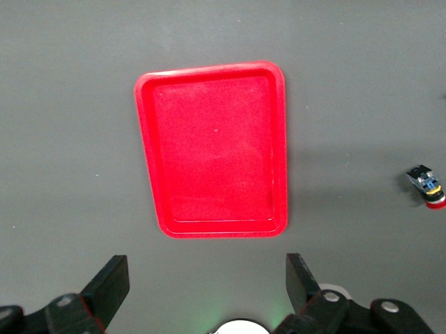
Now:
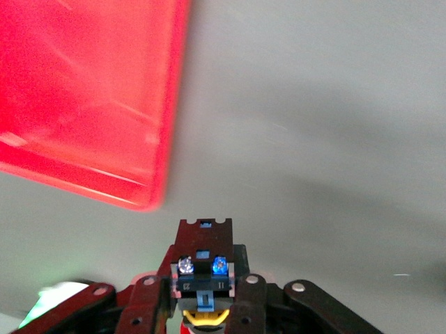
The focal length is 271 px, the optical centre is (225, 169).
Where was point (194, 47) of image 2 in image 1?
[291, 131]
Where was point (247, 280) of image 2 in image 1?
on the gripper
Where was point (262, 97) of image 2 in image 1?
[334, 144]
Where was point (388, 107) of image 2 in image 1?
[405, 126]
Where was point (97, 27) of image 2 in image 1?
[237, 137]
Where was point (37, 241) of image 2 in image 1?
[198, 294]
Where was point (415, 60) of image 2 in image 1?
[408, 100]
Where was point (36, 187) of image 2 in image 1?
[199, 248]
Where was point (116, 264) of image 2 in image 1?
[260, 293]
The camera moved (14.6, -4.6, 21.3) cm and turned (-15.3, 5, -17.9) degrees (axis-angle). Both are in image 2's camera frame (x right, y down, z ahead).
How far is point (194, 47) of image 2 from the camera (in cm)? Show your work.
In image 1: (291, 131)
Lens distortion: small
Corrected for the turn = (291, 131) rotated by (15.3, -5, 17.9) degrees = (291, 76)
Parallax in x = 291 - 194 = 97 px
Pixels from centre = 291 - 225 = 66 px
Depth = (focal length × move right - pixels from centre × move ahead) / parallax = (271 × 14.6 - 66 × 21.3) / 97 = (3956.6 - 1405.8) / 97 = 2550.8 / 97 = 26.3 cm
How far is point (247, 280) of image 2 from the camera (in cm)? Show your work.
In image 1: it moves with the camera, so can't triangulate
Depth ≈ 11.8 cm
